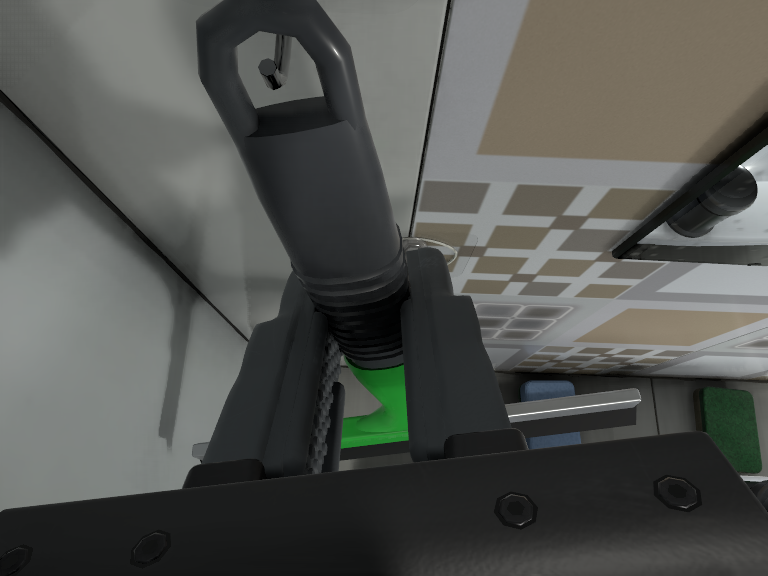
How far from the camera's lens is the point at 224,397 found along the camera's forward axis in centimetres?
37.4

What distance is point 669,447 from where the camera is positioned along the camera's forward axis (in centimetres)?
6.2

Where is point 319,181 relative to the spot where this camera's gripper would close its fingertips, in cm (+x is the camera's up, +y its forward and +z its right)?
(1.9, -7.4, -0.7)

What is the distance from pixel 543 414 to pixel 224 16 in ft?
0.747

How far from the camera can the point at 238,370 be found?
41.0cm

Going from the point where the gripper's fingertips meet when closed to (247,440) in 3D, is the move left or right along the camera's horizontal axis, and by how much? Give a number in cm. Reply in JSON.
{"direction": "left", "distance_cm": 2.0}

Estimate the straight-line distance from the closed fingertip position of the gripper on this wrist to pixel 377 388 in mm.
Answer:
40

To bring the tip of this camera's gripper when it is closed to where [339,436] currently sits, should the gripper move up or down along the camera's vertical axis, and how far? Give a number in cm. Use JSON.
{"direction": "down", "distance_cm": 3.2}

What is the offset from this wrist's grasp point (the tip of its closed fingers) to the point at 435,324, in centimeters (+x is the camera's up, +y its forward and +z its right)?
(-0.5, -4.4, 1.4)

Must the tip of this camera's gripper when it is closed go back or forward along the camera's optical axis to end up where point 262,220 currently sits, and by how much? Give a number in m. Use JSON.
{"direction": "forward", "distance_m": 0.060}

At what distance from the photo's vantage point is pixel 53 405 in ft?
0.572

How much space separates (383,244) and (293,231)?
1.8 cm

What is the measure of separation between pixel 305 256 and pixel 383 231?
16 mm

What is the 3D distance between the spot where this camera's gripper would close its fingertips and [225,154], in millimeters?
69

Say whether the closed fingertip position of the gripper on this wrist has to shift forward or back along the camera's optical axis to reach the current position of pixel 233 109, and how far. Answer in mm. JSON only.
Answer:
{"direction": "back", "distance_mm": 85}

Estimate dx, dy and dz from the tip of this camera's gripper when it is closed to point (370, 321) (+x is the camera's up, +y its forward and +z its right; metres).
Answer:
(-0.005, -0.030, 0.000)

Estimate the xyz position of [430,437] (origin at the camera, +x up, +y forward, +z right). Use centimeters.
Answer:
(-2.4, 8.3, 0.8)

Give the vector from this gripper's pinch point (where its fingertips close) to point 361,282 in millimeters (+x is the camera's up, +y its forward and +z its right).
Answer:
(4, -49, -1)

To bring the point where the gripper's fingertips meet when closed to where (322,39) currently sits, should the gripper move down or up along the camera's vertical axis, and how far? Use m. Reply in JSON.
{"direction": "up", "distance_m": 0.032}

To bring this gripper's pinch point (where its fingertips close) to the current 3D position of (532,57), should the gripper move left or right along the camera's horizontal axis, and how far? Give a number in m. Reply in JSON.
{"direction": "right", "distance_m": 0.039}
